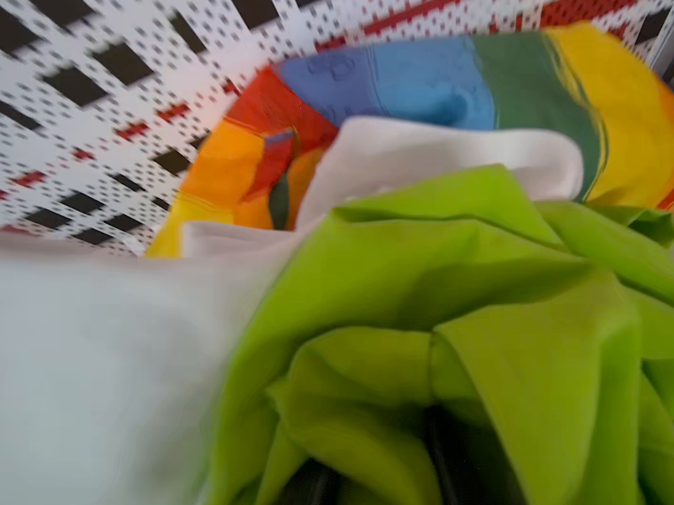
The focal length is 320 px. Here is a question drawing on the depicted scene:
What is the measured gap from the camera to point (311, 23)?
0.621 ft

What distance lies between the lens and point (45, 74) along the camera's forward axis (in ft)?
0.644

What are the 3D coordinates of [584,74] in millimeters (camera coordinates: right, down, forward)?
(139, -94, 159)

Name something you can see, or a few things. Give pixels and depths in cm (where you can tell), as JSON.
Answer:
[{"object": "rainbow-striped fabric", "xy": [419, 85], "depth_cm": 15.7}, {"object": "white cloth", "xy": [71, 364], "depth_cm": 7.0}, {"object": "lime-green garment", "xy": [469, 315]}]

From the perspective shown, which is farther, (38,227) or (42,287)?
(38,227)

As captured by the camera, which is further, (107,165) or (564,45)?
(107,165)

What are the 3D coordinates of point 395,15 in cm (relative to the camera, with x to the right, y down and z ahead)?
(3.6, -13.4, 18.8)

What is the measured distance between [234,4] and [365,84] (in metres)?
0.080

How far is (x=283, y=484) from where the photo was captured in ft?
0.216

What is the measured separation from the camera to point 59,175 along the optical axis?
0.836 ft

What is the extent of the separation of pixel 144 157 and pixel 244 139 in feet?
0.255

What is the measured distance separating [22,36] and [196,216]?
0.106m

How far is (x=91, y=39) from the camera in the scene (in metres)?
0.184

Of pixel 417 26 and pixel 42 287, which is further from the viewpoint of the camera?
pixel 417 26

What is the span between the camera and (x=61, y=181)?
0.258 metres

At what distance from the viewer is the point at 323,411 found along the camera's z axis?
0.233 feet

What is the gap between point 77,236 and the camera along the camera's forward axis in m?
0.311

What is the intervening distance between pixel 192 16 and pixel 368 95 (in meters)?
0.100
